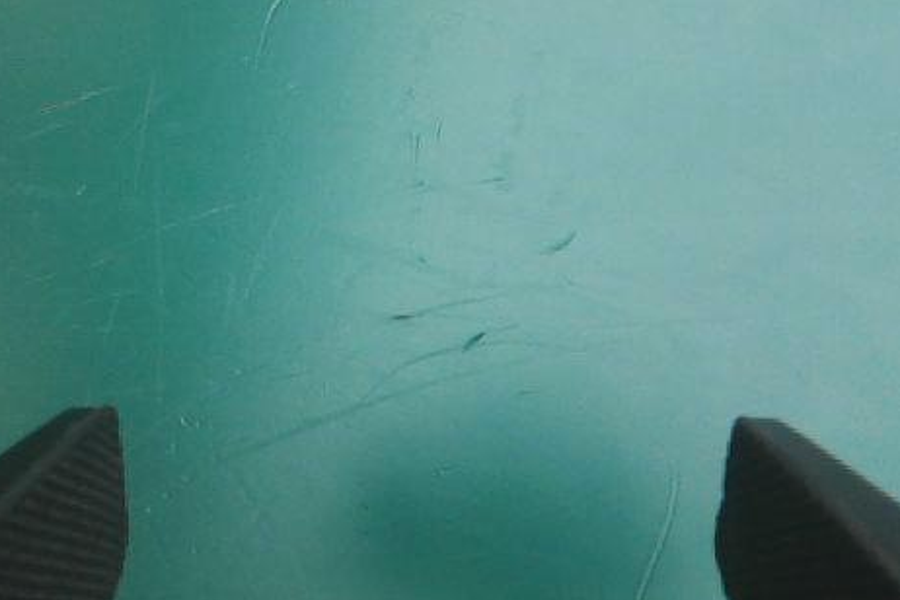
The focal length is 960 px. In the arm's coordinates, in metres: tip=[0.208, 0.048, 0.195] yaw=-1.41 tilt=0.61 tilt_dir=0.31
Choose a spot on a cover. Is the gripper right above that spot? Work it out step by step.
Cover: at (435, 293)
Spot straight below the gripper: (464, 471)
Offset right in the picture ≈ -0.008 m
Offset up in the picture ≈ 0.045 m
Picture right, in the arm's axes = (cos(yaw), sin(yaw)) = (cos(-1.41), sin(-1.41)) = (0.160, -0.987)
Picture up, in the arm's axes = (-sin(yaw), cos(yaw)) = (0.987, 0.160)
Move = offset right · picture right + offset up · picture up = -0.008 · (0.160, -0.987) + 0.045 · (0.987, 0.160) = (0.043, 0.015) m
Target = tip + move = (0.208, 0.048) + (0.043, 0.015) = (0.251, 0.063) m
Distance to move = √(0.043² + 0.015²) = 0.046 m
Lined up (within 0.02 m)? 0.046 ≥ 0.02, so no
